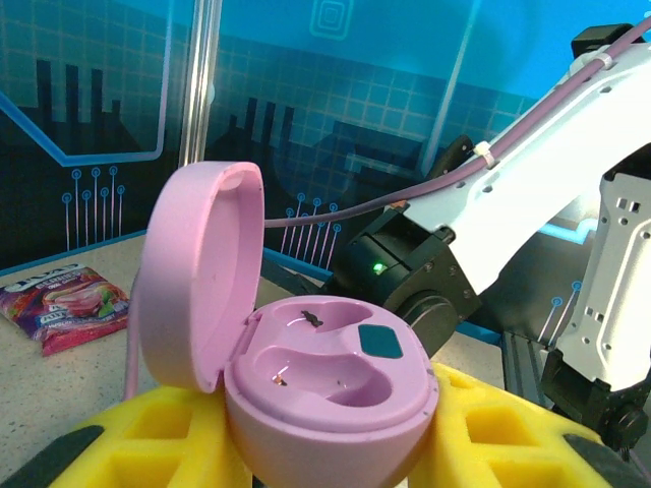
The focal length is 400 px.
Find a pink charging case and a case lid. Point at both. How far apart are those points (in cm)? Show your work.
Pink charging case: at (331, 385), depth ≈ 7.4 cm
Case lid: at (184, 249), depth ≈ 5.3 cm
Offset in the image plane ≈ 3.3 cm
Depth offset = 7.4 - 5.3 = 2.1 cm
Distance = sqrt(offset in the image plane^2 + depth offset^2) = sqrt(3.3^2 + 2.1^2) = 3.9 cm
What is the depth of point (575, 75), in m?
0.25
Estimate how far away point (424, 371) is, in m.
0.07
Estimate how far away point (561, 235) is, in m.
0.66
